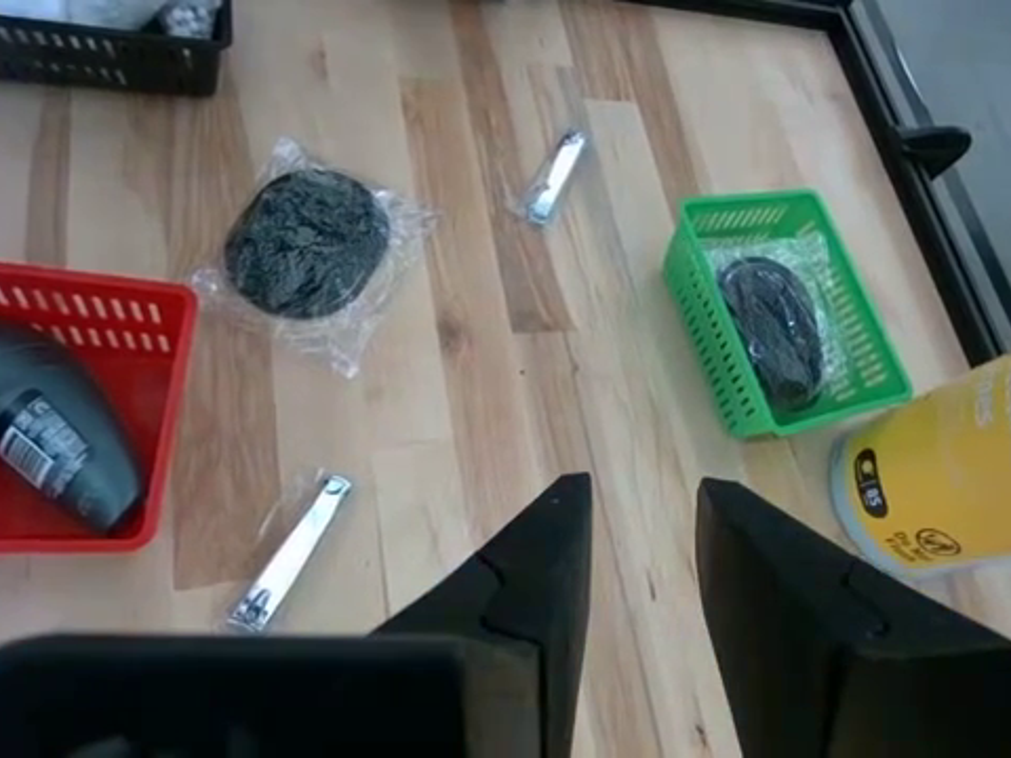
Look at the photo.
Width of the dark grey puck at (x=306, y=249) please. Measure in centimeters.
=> 7.3 centimeters
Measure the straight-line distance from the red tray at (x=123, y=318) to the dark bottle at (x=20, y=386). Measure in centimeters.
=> 5.0 centimeters
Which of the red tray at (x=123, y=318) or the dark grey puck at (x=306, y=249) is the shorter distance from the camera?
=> the red tray
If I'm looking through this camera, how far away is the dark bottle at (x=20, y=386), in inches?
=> 10.5 inches
